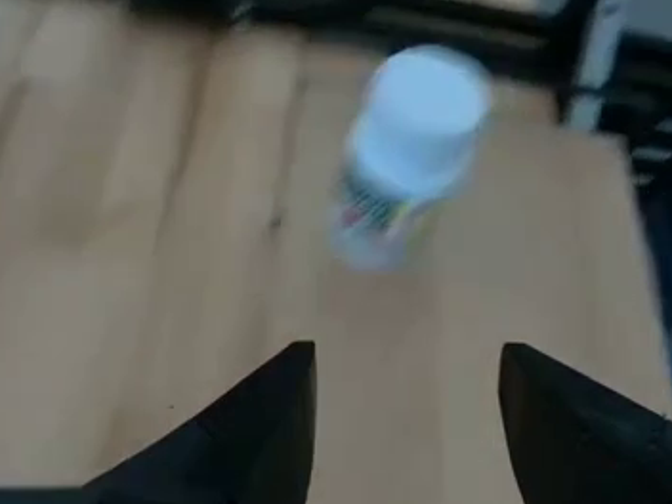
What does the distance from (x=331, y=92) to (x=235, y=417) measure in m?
0.30

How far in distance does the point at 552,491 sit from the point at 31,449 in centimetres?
36.7

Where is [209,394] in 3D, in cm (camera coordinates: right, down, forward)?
(-8.2, 9.3, 40.4)

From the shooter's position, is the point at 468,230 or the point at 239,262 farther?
the point at 239,262

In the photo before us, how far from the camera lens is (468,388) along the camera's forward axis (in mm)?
274

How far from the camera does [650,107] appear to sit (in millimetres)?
627

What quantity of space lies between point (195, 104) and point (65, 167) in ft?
0.39

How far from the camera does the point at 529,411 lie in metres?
0.09

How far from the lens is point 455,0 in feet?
2.07

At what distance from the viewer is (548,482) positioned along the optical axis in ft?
0.28

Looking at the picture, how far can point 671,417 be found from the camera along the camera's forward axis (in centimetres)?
28.2

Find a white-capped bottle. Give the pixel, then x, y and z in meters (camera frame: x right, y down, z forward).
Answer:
(403, 147), at (0.027, -0.040, 0.241)

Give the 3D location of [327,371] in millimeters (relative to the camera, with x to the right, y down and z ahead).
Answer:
(-3, 52, 267)

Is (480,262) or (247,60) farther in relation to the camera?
(247,60)

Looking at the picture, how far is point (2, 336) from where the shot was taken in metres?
0.40

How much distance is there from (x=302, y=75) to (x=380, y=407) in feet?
1.27

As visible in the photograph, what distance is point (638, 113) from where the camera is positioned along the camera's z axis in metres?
0.63

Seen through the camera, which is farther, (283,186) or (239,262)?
(283,186)
